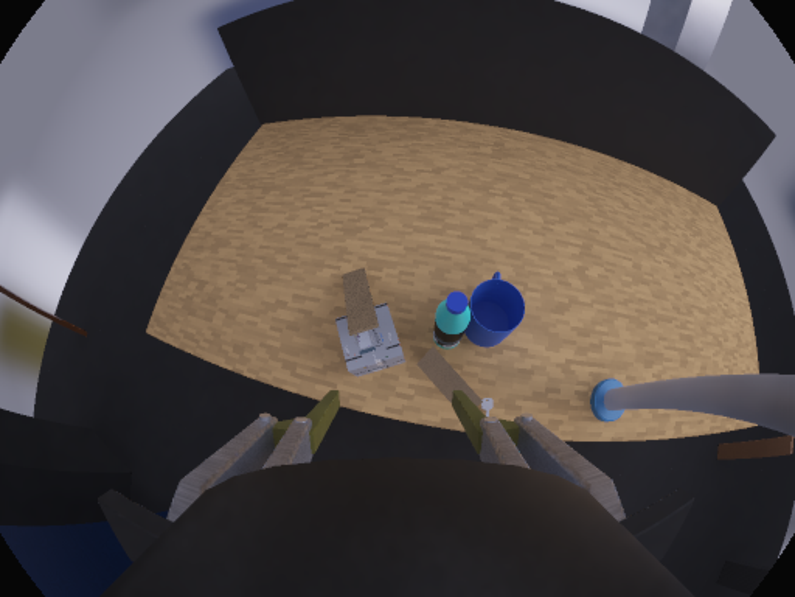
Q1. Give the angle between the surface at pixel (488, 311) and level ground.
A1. 1 deg

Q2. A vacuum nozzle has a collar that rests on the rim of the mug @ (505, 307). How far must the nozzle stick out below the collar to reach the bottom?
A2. 9.6 centimeters

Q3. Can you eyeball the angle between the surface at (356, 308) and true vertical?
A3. 59 deg

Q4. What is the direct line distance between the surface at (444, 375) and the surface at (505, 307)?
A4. 18.1 centimeters

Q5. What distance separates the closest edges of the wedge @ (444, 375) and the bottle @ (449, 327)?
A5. 1.5 centimeters

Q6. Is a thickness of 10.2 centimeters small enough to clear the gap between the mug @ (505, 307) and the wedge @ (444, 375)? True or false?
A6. False

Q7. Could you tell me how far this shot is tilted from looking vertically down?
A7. 23 deg

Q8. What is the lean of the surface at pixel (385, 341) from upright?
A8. 90 deg

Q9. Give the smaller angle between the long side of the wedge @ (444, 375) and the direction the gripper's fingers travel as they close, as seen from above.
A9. 51 deg

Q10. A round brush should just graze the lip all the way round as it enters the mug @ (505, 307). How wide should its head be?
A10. 9.4 centimeters

